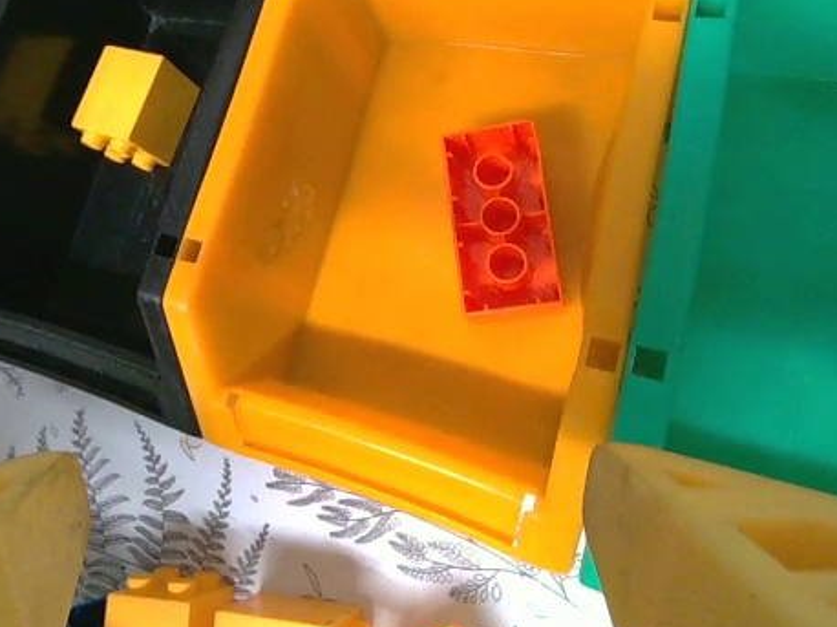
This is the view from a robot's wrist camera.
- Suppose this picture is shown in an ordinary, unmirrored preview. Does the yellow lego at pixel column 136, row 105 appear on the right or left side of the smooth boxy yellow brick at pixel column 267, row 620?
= left
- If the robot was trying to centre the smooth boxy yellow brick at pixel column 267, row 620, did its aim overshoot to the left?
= no
